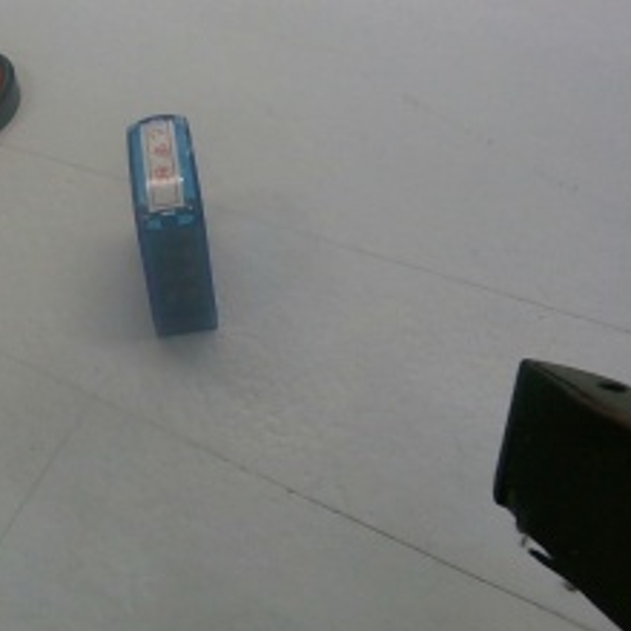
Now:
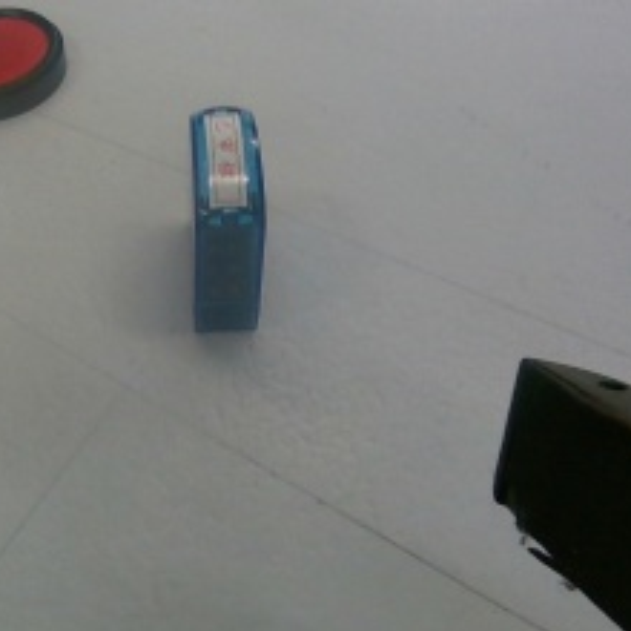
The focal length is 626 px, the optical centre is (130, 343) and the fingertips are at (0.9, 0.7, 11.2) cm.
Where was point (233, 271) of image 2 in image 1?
[188, 273]
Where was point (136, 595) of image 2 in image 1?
[115, 600]
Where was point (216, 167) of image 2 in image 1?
[152, 173]
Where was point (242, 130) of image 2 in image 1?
[176, 135]
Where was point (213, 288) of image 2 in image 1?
[169, 292]
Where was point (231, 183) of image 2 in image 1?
[167, 186]
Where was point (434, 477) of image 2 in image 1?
[401, 456]
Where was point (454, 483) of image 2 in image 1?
[421, 459]
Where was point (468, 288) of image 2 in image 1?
[422, 267]
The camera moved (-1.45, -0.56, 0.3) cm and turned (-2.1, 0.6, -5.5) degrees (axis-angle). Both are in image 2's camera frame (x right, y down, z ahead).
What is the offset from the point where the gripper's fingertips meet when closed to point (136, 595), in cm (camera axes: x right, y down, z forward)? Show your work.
Same point in image 1: (115, 600)
Lens distortion: small
Without the rotation = (115, 600) rotated by (2.1, -0.6, 5.5) degrees = (86, 571)
Disparity in x = 86 − 136 = -50 px
Pixels from centre = 86 − 130 = -44 px
Depth = (focal length × move right − pixels from centre × move ahead) ÷ disparity = (626 × (-1.45) − (-44) × 0.3) ÷ (-50) = (-907.7 − (-13.2)) ÷ (-50) = -894.5 ÷ (-50) = 17.9 cm
Right of the camera = (x − centre x) × depth ÷ focal length = (136 − 130) × 17.9 ÷ 626 = 0.2 cm
Down from the camera = (y − centre y) × depth ÷ focal length = (595 − 343) × 17.9 ÷ 626 = 7.2 cm
From the fingertips = (right, down, depth) − fingertips = (0.2, 7.2, 17.9) − (0.9, 0.7, 11.2) = (-0.7, 6.5, 6.7) cm
If I closed now, would that point be between the fingertips? no
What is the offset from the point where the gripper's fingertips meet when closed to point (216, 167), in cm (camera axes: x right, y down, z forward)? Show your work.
Same point in image 1: (152, 173)
Lens distortion: small
Without the rotation = (152, 173) rotated by (2.1, -0.6, 5.5) degrees = (163, 151)
Disparity in x = 163 − 216 = -53 px
Pixels from centre = 163 − 130 = 33 px
Depth = (focal length × move right − pixels from centre × move ahead) ÷ disparity = (626 × (-1.45) − 33 × 0.3) ÷ (-53) = (-907.7 − 9.9) ÷ (-53) = -917.6 ÷ (-53) = 17.3 cm
Right of the camera = (x − centre x) × depth ÷ focal length = (216 − 130) × 17.3 ÷ 626 = 2.4 cm
Down from the camera = (y − centre y) × depth ÷ focal length = (167 − 343) × 17.3 ÷ 626 = -4.9 cm
From the fingertips = (right, down, depth) − fingertips = (2.4, -4.9, 17.3) − (0.9, 0.7, 11.2) = (1.5, -5.6, 6.1) cm
If I closed now, would that point be between the fingertips? no
